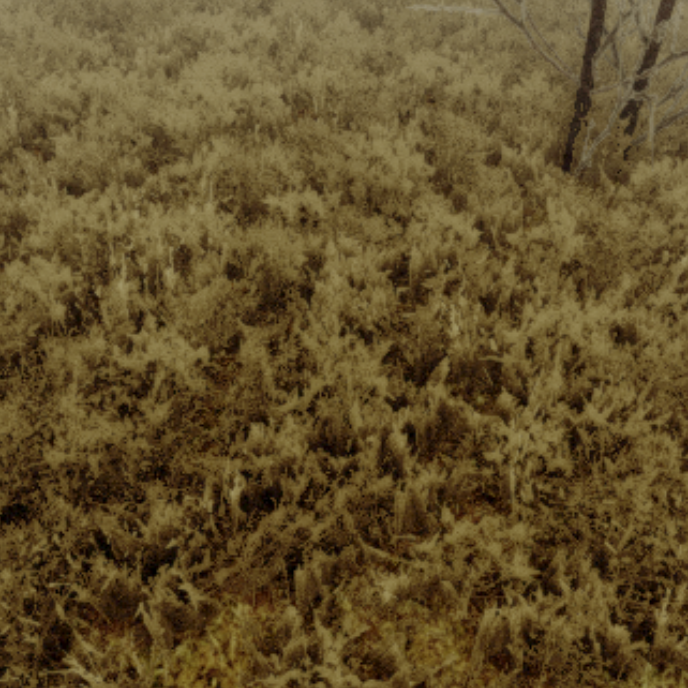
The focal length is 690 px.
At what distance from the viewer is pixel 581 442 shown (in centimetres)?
372

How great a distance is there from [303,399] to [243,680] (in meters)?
1.17

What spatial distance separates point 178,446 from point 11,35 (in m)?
5.11

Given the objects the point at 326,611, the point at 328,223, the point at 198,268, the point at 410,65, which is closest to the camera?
the point at 326,611

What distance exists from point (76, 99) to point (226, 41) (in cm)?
188

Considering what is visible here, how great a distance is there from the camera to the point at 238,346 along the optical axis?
4354 mm

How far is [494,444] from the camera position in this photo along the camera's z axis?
3696 mm

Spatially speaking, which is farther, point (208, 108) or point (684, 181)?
point (208, 108)

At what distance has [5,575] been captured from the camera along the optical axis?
2841 millimetres

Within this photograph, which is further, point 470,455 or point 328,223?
point 328,223

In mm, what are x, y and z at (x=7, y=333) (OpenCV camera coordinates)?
(-1819, -113, 4097)

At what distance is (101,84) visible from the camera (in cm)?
557

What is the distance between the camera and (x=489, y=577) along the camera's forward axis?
11.2ft

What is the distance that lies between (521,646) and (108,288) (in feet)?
9.72

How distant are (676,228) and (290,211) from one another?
2.85m

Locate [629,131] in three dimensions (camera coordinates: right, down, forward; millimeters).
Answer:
(2510, -1863, 5545)

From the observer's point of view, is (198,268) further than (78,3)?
No

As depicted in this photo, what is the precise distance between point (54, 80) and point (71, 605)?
14.9 feet

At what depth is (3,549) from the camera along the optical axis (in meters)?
2.99

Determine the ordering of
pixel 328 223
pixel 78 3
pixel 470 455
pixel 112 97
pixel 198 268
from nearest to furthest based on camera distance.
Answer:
pixel 470 455, pixel 198 268, pixel 328 223, pixel 112 97, pixel 78 3

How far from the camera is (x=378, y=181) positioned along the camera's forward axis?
15.5ft

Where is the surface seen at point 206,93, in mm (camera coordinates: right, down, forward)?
(-1108, -2068, 5486)

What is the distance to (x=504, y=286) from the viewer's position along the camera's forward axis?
14.6 feet
